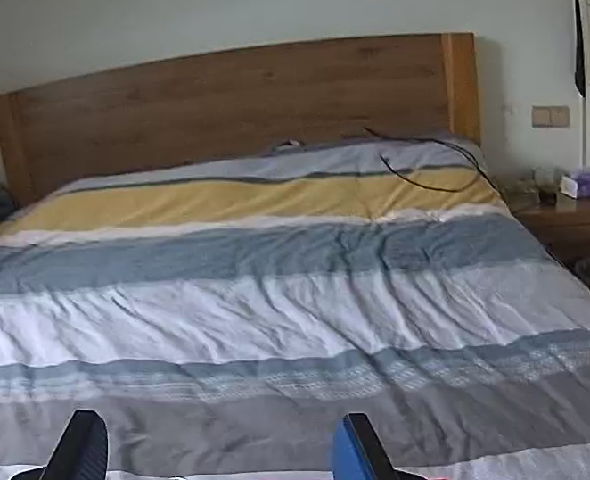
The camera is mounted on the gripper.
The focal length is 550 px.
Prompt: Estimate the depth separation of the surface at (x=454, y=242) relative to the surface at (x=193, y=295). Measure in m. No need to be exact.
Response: Roughly 0.2 m.

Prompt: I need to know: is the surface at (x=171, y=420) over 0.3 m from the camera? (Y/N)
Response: Y.

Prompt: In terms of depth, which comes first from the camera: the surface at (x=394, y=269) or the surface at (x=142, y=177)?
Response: The surface at (x=394, y=269).

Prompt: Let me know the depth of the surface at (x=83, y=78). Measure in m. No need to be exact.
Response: Roughly 1.9 m.

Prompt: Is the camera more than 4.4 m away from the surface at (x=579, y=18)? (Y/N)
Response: N.

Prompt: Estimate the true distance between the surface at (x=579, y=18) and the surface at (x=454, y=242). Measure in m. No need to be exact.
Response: Roughly 1.3 m.

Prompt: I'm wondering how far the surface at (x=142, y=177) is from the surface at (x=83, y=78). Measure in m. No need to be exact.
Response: Roughly 0.5 m.

